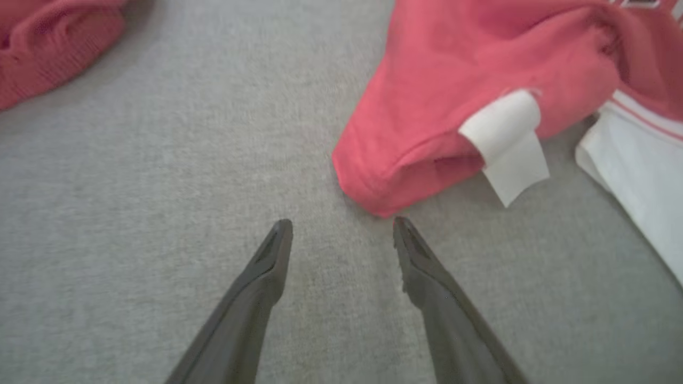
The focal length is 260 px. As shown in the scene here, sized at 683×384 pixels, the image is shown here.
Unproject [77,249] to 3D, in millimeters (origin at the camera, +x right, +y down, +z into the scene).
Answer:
(-114, 20, 108)

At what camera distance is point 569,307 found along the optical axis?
0.396 ft

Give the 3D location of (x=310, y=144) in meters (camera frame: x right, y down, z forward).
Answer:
(-0.016, -0.031, 0.136)

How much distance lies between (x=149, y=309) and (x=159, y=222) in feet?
0.121

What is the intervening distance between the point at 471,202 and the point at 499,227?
0.058ft

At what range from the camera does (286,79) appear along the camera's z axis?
0.501 feet

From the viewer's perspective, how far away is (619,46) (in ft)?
0.457

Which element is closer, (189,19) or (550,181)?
(550,181)

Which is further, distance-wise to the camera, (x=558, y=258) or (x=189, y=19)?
(x=189, y=19)

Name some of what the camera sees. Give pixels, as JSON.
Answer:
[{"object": "jersey", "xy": [454, 80]}]

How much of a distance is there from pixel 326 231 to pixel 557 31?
0.539ft

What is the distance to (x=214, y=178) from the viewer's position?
0.408 ft

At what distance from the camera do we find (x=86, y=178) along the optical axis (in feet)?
0.393

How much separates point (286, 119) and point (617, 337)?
20.1 cm

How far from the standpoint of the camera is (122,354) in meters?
0.097

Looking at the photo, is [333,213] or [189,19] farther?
[189,19]

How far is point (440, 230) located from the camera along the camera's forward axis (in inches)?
4.92

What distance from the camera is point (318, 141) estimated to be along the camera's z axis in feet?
0.448
